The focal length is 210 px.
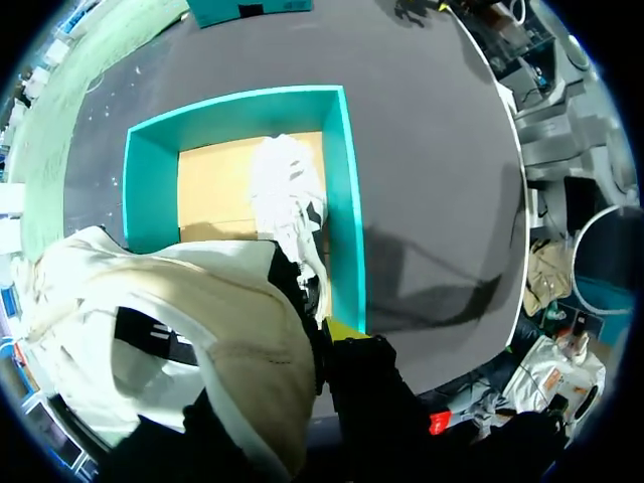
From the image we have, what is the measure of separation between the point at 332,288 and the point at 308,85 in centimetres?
38.3

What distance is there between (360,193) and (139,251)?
14.29 inches

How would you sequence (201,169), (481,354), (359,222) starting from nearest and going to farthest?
1. (359,222)
2. (201,169)
3. (481,354)

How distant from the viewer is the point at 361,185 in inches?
13.99

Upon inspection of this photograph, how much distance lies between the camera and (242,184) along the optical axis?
1.099 ft

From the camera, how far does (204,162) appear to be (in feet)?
1.07

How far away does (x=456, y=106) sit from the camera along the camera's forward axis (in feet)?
1.16

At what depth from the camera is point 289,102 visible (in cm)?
22.7

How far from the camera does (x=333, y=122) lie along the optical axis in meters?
0.25

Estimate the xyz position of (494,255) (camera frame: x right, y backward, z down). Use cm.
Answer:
(45.8, -39.9, 3.6)

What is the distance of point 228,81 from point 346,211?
36.1 centimetres

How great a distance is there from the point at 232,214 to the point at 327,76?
323 millimetres

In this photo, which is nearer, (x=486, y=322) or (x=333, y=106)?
(x=333, y=106)

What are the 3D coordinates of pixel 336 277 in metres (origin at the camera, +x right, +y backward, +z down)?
(0.033, -0.324, 0.056)

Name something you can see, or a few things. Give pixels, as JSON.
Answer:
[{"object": "shoe", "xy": [192, 332]}]

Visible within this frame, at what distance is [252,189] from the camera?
275 mm

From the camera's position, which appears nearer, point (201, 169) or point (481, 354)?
point (201, 169)

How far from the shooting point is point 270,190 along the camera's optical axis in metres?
0.26
